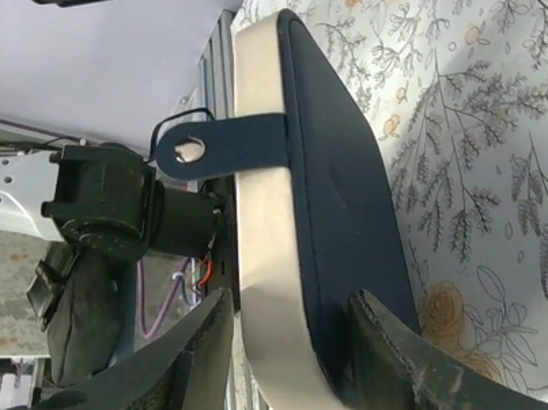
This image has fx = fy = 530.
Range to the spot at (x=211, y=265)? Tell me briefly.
Around 49.5 centimetres.
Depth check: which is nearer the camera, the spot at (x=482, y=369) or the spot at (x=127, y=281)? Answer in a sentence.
That's the spot at (x=482, y=369).
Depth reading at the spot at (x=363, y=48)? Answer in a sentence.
I'd say 35.9 centimetres.
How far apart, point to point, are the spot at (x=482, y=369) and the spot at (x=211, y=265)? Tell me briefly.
approx 31.4 centimetres
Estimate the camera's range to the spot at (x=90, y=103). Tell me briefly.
Roughly 77.0 centimetres.
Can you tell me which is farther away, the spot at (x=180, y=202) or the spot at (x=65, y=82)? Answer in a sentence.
The spot at (x=65, y=82), it's more distant.
